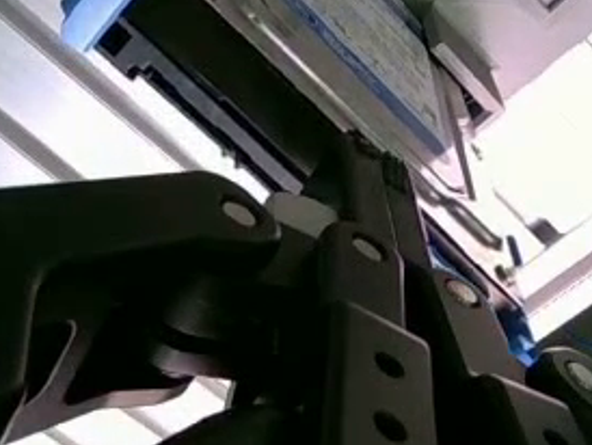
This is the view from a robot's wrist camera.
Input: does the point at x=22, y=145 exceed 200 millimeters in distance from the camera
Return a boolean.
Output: true
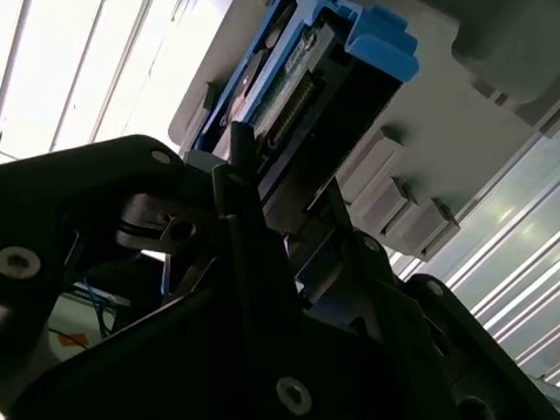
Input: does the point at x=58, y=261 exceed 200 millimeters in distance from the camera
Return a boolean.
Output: false
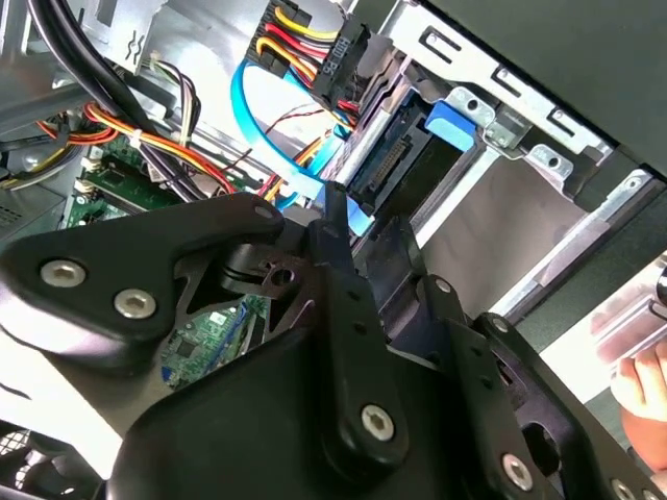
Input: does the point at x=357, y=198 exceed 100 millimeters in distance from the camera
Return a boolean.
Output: true
